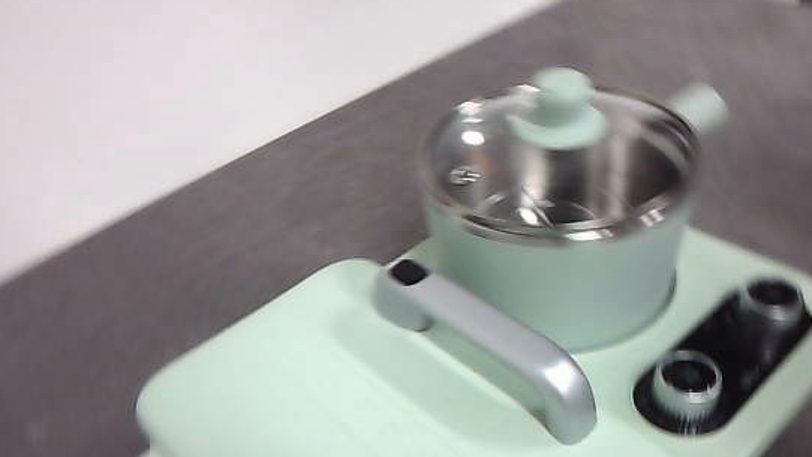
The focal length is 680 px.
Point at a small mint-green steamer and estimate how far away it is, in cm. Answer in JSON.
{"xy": [561, 253], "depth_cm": 34.7}
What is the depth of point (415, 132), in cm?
72.0
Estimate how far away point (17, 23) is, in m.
0.535
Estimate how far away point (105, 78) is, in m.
0.600
